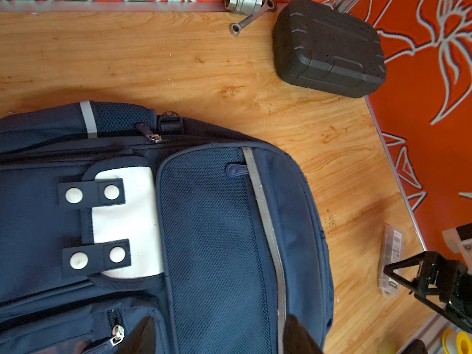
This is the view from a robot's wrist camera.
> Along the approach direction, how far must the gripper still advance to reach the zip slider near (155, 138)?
About 21.4 cm.
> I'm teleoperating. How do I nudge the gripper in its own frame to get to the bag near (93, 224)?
Go 12.2 cm left, 3.9 cm down and 13.5 cm forward.
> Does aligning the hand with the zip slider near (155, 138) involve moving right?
no
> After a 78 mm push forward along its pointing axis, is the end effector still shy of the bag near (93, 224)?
yes
